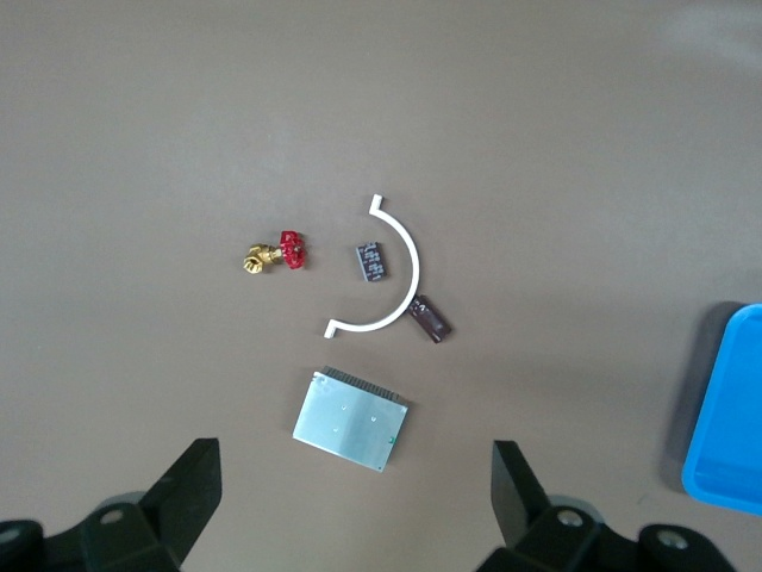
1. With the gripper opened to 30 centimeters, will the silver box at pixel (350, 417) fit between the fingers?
yes
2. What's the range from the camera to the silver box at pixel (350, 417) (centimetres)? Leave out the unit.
60.5
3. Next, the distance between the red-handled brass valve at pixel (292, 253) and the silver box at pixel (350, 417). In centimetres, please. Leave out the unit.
22.7
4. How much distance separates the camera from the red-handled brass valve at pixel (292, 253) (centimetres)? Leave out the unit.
58.3
